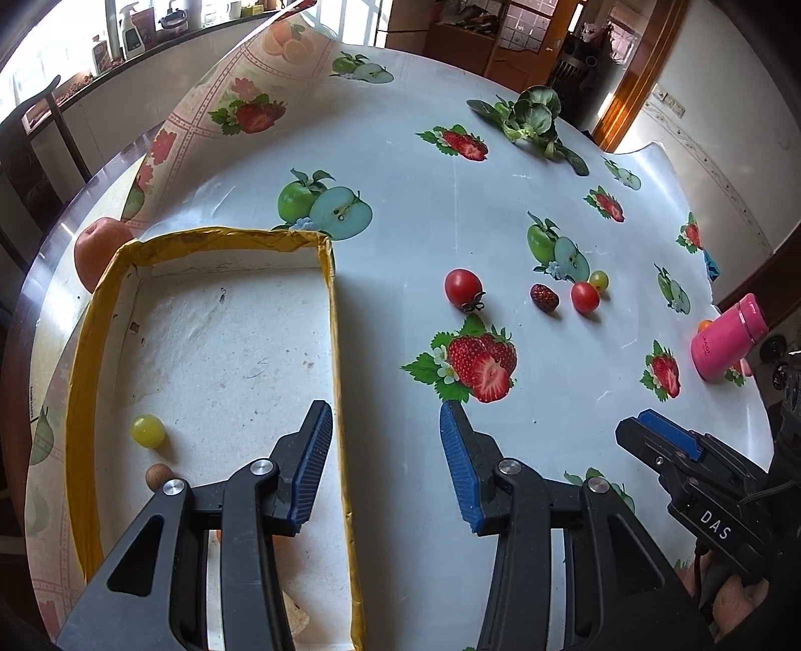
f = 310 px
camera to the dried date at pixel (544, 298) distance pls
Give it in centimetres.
roughly 25.1 centimetres
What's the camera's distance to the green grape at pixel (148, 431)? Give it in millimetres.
roughly 148 millimetres
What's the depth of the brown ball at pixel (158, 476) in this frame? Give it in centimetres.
roughly 13.6 centimetres
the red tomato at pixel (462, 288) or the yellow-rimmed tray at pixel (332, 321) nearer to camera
the yellow-rimmed tray
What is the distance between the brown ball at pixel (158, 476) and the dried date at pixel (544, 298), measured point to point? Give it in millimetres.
roughly 328 millimetres
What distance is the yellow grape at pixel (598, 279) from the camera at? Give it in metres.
roughly 0.272 metres
